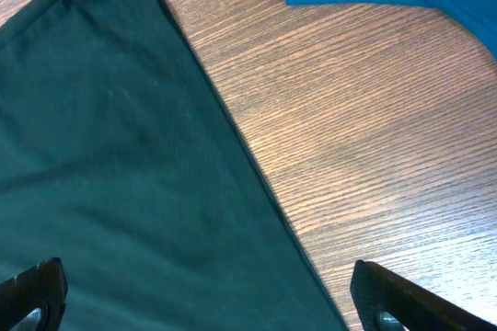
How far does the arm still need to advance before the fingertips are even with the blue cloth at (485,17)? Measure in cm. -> 13.2 cm
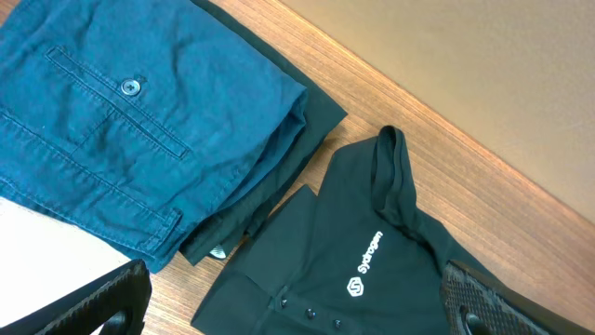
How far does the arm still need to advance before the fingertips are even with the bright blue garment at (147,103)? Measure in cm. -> 19.7 cm
